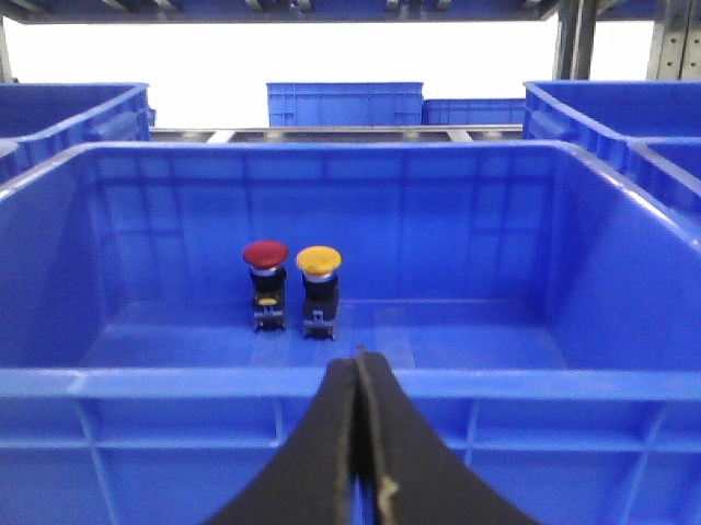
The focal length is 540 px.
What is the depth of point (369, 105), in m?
1.126
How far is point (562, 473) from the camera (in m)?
0.197
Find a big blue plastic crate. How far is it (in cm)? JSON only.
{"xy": [263, 384], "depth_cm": 17.9}
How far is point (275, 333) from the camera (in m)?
0.460
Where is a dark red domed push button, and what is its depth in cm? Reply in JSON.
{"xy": [264, 255], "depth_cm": 43.9}
